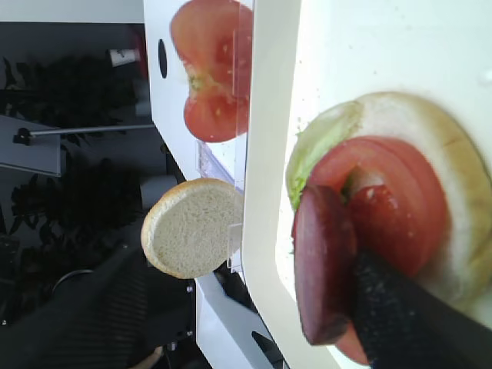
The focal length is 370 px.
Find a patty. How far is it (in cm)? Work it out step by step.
Position in the image: (322, 268)
Opposite edges: (325, 186), (325, 344)
Size in pixels = 344 - 186 = 158 px
Physical size ≈ 5.3 cm
Distance from the camera = focal length × physical size / size in pixels = 370 × 5.3 / 158 = 12.4 cm
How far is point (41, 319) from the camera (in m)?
0.077
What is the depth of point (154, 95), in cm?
69.3
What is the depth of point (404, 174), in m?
0.119
